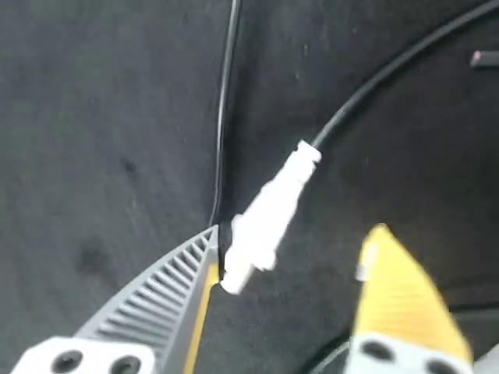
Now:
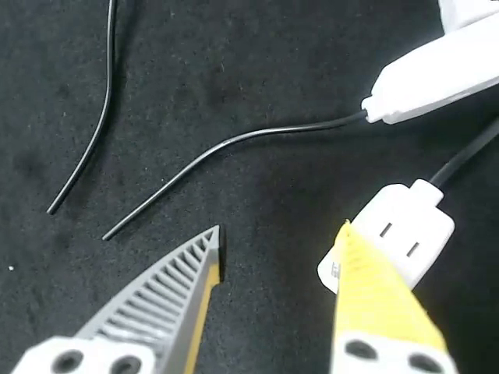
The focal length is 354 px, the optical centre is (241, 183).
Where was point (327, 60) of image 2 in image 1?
out of view
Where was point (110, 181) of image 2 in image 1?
hidden
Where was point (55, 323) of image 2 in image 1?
out of view
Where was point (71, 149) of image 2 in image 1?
[144, 243]
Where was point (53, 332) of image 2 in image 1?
out of view
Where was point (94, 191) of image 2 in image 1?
hidden
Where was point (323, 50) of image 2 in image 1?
out of view
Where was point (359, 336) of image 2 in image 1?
on the gripper
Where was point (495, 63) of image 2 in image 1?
out of view
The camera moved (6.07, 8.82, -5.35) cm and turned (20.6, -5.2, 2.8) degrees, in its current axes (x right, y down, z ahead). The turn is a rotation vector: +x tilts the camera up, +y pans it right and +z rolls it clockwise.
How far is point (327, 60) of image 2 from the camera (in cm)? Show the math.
Same point in image 1: out of view, so can't triangulate
Depth by eye ≈ 16.1 cm
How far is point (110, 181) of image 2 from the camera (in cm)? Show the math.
Same point in image 1: hidden, so can't triangulate
Depth by eye ≈ 17.2 cm
